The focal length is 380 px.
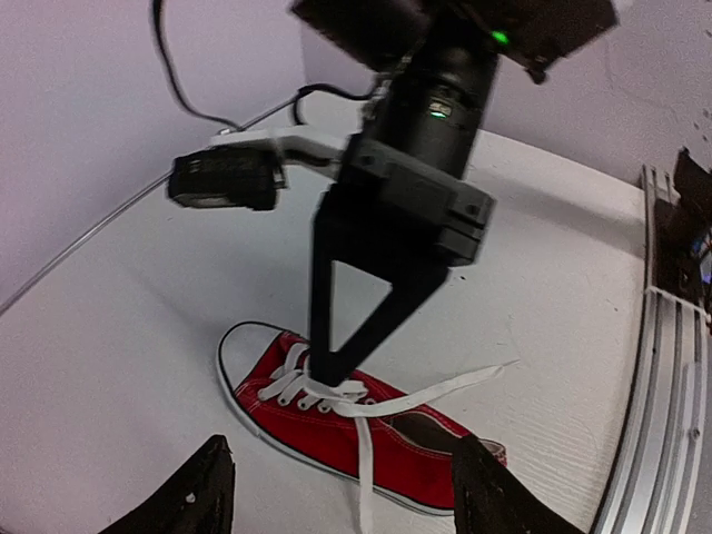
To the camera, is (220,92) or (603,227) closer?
(603,227)

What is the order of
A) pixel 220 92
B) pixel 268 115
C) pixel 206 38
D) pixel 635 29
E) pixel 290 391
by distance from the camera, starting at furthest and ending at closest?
pixel 268 115
pixel 220 92
pixel 206 38
pixel 635 29
pixel 290 391

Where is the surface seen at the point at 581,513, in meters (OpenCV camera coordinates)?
(0.187, 0.202, 0.214)

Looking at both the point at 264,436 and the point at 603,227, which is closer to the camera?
the point at 264,436

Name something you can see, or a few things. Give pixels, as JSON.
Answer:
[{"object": "white laces", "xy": [292, 386]}]

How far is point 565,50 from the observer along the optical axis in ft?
0.47

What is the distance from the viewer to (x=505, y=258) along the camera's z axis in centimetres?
40.9

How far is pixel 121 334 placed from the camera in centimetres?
36.9

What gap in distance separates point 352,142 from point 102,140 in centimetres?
56.6

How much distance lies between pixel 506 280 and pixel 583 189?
24.9 centimetres

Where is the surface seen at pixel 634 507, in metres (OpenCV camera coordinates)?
(0.232, 0.200, 0.197)

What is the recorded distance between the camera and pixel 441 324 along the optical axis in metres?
0.36

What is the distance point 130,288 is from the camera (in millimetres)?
416

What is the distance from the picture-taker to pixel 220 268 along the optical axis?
43.0 cm

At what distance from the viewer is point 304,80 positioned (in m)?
0.85

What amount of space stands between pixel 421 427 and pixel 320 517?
10.5 centimetres

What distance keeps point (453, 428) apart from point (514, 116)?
0.58 metres

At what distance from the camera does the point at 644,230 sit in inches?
16.72
